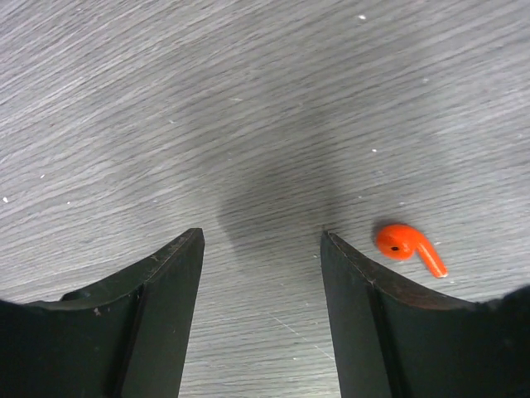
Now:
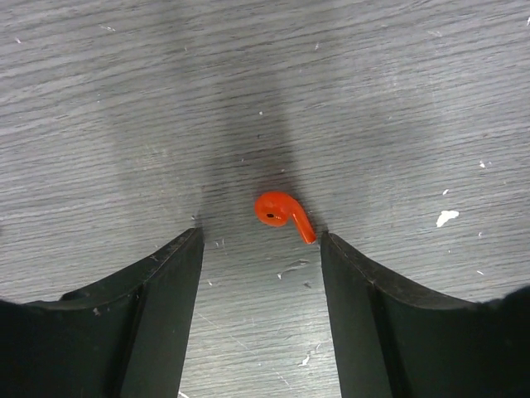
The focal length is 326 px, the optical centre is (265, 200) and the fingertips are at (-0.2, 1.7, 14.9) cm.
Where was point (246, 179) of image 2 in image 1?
[365, 215]
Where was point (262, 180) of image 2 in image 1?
[382, 215]
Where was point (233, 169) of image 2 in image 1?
[351, 207]
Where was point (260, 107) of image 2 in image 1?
[373, 145]
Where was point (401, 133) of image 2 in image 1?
out of view
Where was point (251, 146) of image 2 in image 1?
[367, 183]
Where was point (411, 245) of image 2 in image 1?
out of view
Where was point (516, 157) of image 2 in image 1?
out of view
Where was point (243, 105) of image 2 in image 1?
[357, 145]
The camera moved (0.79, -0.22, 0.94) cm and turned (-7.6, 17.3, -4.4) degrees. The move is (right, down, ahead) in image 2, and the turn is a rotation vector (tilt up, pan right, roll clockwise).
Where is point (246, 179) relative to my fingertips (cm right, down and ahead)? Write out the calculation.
Same point in image 1: (365, 215)
Lens distortion: small
Corrected for the turn = (365, 215) rotated by (7.6, -17.3, 4.4) degrees = (264, 175)
Disparity in x = 264 - 246 = 18 px
Pixels from centre = 264 - 265 = -1 px
Depth = (focal length × move right - pixels from centre × move ahead) / disparity = (326 × 0.79 - (-1) × 0.94) / 18 = (257.54 - (-0.94)) / 18 = 258.48 / 18 = 14.4 cm
Right of the camera = (x - centre x) × depth / focal length = (246 - 265) × 14.4 / 326 = -0.8 cm
Down from the camera = (y - centre y) × depth / focal length = (179 - 200) × 14.4 / 326 = -0.9 cm
Offset = (right, down, depth) - fingertips = (-0.8, -0.9, 14.4) - (-0.2, 1.7, 14.9) = (-0.6, -2.6, -0.5) cm
Is that point where the fingertips would close? no
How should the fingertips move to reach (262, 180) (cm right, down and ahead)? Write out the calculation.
Same point in image 1: (382, 215)
Lens distortion: small
Corrected for the turn = (382, 215) rotated by (7.6, -17.3, 4.4) degrees = (279, 177)
Disparity in x = 279 - 262 = 17 px
Pixels from centre = 279 - 265 = 14 px
Depth = (focal length × move right - pixels from centre × move ahead) / disparity = (326 × 0.79 - 14 × 0.94) / 17 = (257.54 - 13.16) / 17 = 244.38 / 17 = 14.4 cm
Right of the camera = (x - centre x) × depth / focal length = (262 - 265) × 14.4 / 326 = -0.1 cm
Down from the camera = (y - centre y) × depth / focal length = (180 - 200) × 14.4 / 326 = -0.9 cm
Offset = (right, down, depth) - fingertips = (-0.1, -0.9, 14.4) - (-0.2, 1.7, 14.9) = (0.1, -2.6, -0.5) cm
Is that point where the fingertips would close? no
